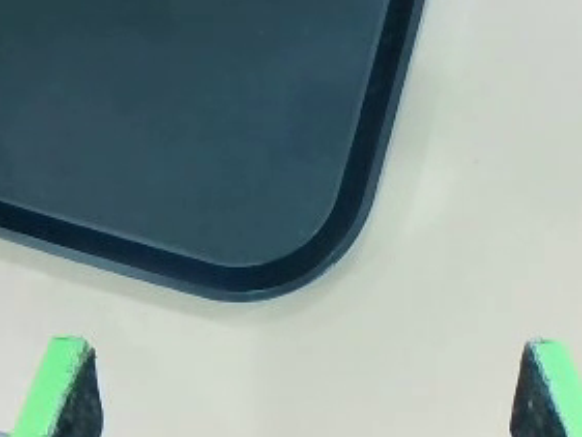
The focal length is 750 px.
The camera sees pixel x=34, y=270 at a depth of 33.0 centimeters.
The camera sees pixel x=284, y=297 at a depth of 33.9 centimeters.
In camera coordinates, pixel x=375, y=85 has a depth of 32.7 centimeters.
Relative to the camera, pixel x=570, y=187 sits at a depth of 34.5 centimeters.
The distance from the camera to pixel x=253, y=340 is 33.9 centimeters.
